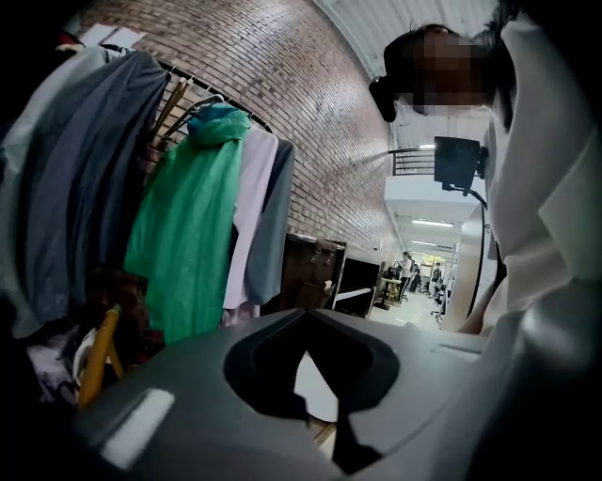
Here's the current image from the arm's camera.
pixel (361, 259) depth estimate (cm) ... 88.3
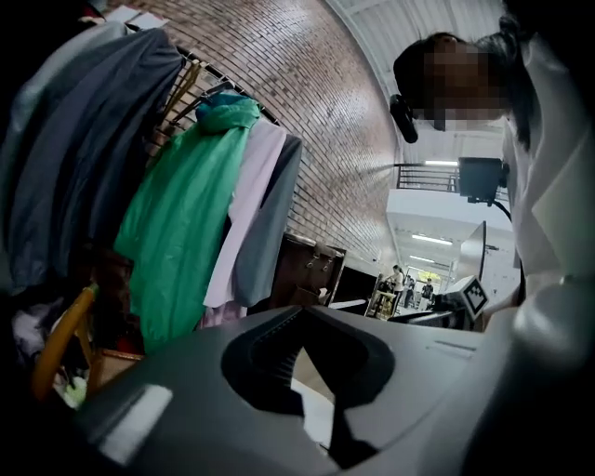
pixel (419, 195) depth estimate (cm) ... 233.2
